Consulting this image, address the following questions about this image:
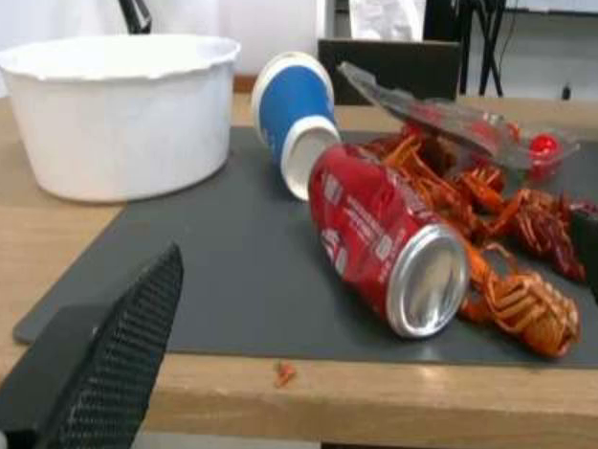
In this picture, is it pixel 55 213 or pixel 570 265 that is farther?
pixel 55 213

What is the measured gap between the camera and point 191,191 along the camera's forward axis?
45.1 centimetres

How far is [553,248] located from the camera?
32.8cm

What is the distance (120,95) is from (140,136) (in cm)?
3.3

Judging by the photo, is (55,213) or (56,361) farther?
(55,213)

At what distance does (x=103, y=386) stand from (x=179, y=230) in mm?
313

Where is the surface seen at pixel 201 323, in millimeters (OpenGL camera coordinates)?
(-59, -45, -292)

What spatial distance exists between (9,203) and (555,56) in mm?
3010

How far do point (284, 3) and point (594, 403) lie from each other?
2.219 feet

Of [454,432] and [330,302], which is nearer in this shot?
[454,432]

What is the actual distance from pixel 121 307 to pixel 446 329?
226 mm

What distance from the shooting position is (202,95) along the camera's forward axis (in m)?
0.42

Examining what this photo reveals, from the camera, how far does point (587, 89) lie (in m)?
2.75

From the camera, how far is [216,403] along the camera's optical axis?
250 millimetres

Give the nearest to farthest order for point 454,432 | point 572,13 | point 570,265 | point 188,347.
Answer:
point 454,432 → point 188,347 → point 570,265 → point 572,13

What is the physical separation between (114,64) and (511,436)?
1.690 ft

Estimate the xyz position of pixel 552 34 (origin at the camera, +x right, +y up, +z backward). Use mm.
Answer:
(1530, 858, -2660)

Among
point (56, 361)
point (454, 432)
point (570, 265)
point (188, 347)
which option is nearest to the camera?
point (56, 361)

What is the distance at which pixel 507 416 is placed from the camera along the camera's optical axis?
229 millimetres

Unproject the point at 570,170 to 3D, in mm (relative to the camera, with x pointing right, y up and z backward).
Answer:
(310, 46, -505)

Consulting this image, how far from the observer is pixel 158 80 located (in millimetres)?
391

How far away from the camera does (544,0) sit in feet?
8.02

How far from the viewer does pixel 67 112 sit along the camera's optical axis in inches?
15.45
